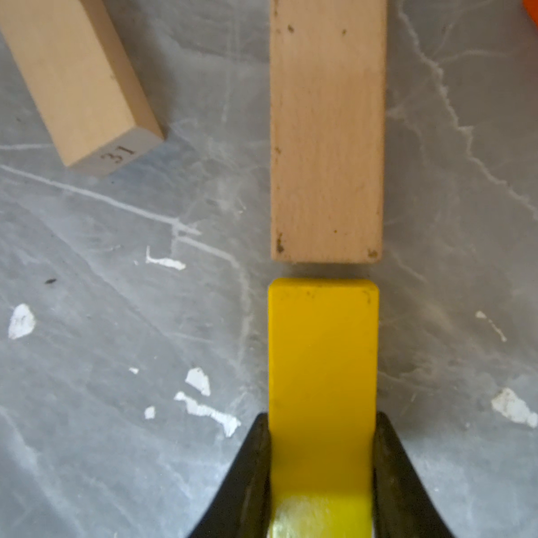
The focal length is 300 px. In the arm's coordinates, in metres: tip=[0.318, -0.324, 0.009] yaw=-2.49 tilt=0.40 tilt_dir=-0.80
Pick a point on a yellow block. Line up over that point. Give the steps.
Yellow block: at (322, 354)
Spot straight below the gripper: (314, 430)
Error right in the image: about 0.002 m
Error up in the image: about 0.027 m
Image right, in the arm's axes = (cos(yaw), sin(yaw)) = (cos(-2.49), sin(-2.49)) = (-0.795, -0.606)
Image up, in the arm's axes = (-sin(yaw), cos(yaw)) = (0.606, -0.795)
Move = error right * image right + error up * image up = 0.002 * (-0.795, -0.606) + 0.027 * (0.606, -0.795) = (0.015, -0.023) m
Goal = tip + move = (0.318, -0.324) + (0.015, -0.023) = (0.333, -0.347) m
Length of the move = sqrt(0.015^2 + (-0.023)^2) = 0.027 m
Lined up before the move (within 0.02 m)? 0.027 >= 0.02, so no
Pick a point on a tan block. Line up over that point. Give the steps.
Tan block: at (327, 140)
Spot straight below the gripper: (314, 430)
Error right in the image: about 0.003 m
Error up in the image: about 0.080 m
Image right, in the arm's axes = (cos(yaw), sin(yaw)) = (cos(-2.49), sin(-2.49)) = (-0.795, -0.606)
Image up, in the arm's axes = (-sin(yaw), cos(yaw)) = (0.606, -0.795)
Move = error right * image right + error up * image up = 0.003 * (-0.795, -0.606) + 0.080 * (0.606, -0.795) = (0.046, -0.065) m
Goal = tip + move = (0.318, -0.324) + (0.046, -0.065) = (0.364, -0.389) m
Length of the move = sqrt(0.046^2 + (-0.065)^2) = 0.080 m
Lined up before the move (within 0.02 m)? 0.080 >= 0.02, so no
